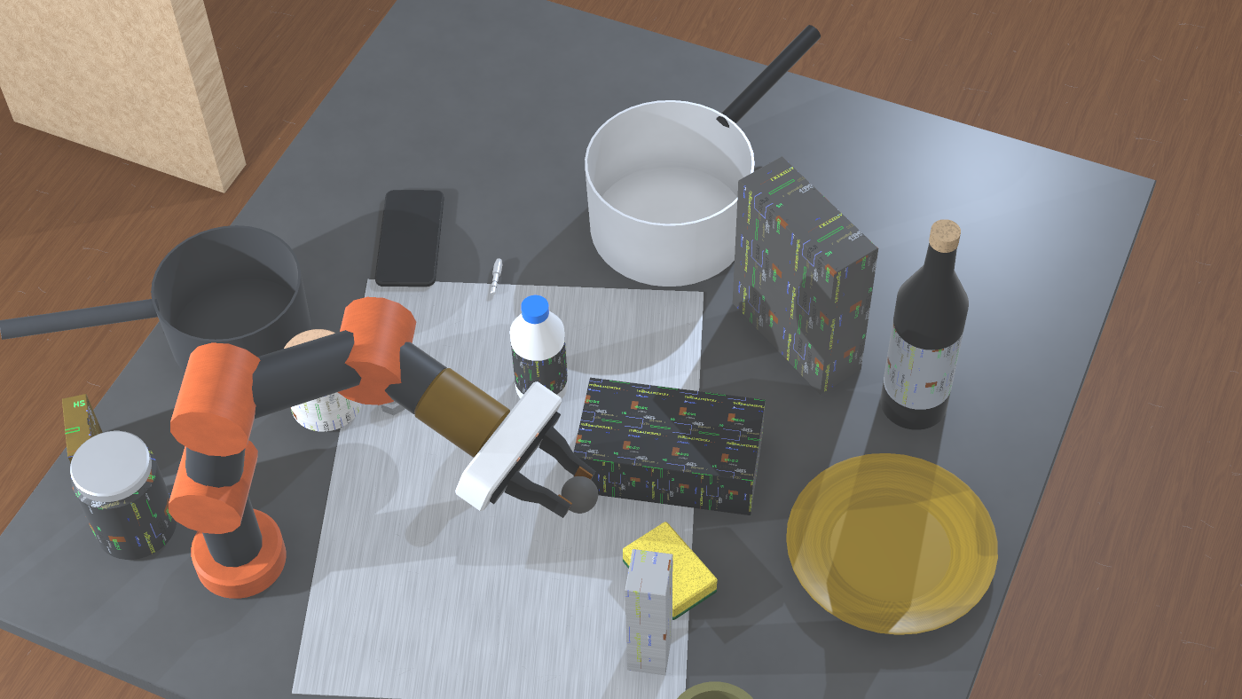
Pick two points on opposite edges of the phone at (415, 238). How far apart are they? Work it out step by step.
Real size ~ 7.1 cm
Opposite edges: (381, 235), (438, 241)
Apparent size = sqrt((438 - 381)**2 + (241 - 235)**2) = 57 px
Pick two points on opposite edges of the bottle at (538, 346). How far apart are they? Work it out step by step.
Real size ~ 5.9 cm
Opposite edges: (511, 349), (564, 345)
Apparent size = sqrt((564 - 511)**2 + (349 - 345)**2) = 53 px
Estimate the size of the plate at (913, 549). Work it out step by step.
Real size ~ 22.4 cm
Opposite edges: (788, 518), (994, 569)
Apparent size = sqrt((994 - 788)**2 + (569 - 518)**2) = 212 px
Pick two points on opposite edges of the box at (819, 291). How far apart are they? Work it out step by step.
Real size ~ 20.8 cm
Opposite edges: (737, 205), (865, 338)
Apparent size = sqrt((865 - 737)**2 + (338 - 205)**2) = 185 px
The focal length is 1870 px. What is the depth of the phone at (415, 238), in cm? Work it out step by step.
Depth = focal length * real size / apparent size = 1870 * 7.1 / 57 = 232.9 cm
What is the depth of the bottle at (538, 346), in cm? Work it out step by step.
Depth = focal length * real size / apparent size = 1870 * 5.9 / 53 = 208.2 cm
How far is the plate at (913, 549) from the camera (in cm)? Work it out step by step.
Depth = focal length * real size / apparent size = 1870 * 22.4 / 212 = 197.6 cm
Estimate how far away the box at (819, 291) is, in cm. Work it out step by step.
Depth = focal length * real size / apparent size = 1870 * 20.8 / 185 = 210.2 cm
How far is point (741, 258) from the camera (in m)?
2.14
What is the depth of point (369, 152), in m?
2.38
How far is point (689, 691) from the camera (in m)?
1.87
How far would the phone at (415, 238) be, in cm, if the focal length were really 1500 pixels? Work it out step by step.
Depth = focal length * real size / apparent size = 1500 * 7.1 / 57 = 186.8 cm
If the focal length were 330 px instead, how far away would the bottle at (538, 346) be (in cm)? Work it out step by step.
Depth = focal length * real size / apparent size = 330 * 5.9 / 53 = 36.7 cm
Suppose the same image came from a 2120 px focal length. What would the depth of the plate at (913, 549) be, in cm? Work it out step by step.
Depth = focal length * real size / apparent size = 2120 * 22.4 / 212 = 224.0 cm
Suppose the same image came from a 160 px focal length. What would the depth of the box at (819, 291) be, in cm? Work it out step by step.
Depth = focal length * real size / apparent size = 160 * 20.8 / 185 = 18.0 cm
